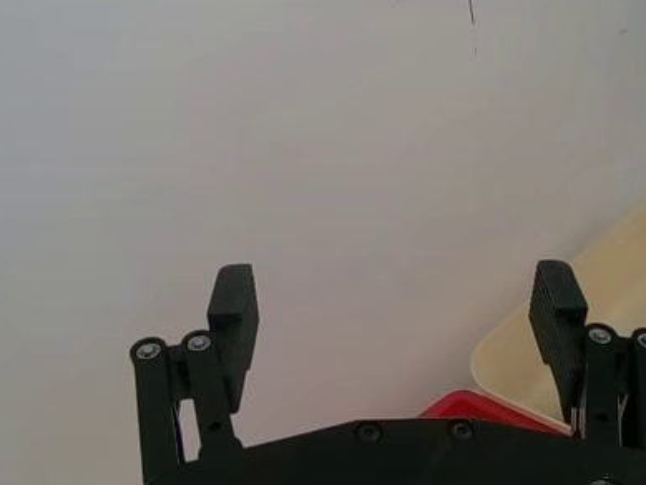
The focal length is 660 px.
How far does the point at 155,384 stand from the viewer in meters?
0.15

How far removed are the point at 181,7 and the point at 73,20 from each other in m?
0.07

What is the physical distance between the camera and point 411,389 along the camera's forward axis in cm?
56.4

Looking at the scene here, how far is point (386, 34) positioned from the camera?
1.662 ft

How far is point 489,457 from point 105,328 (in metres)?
0.36

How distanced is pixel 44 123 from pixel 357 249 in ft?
0.78

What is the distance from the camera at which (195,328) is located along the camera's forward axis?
1.505 ft

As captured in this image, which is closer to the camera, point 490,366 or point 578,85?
point 490,366

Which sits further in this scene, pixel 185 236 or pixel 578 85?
pixel 578 85

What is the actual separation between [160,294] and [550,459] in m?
0.37

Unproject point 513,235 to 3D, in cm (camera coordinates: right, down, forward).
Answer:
(18.0, -0.7, 60.5)

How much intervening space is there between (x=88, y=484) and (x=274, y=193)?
0.740 ft

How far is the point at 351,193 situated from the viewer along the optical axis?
50.8cm

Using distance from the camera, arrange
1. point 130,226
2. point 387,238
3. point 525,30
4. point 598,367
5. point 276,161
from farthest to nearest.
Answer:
point 525,30 > point 387,238 > point 276,161 > point 130,226 > point 598,367

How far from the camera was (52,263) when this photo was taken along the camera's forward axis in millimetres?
409

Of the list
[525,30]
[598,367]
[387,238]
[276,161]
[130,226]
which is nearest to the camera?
[598,367]

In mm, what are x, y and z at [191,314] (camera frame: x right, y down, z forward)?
(-88, 49, 457)

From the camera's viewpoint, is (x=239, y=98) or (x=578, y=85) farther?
(x=578, y=85)

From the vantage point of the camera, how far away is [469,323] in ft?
1.93

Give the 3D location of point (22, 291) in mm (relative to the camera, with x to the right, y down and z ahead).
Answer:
(-175, 29, 403)

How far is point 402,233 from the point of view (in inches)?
21.18

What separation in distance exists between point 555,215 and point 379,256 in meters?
0.21

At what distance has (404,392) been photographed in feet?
1.84
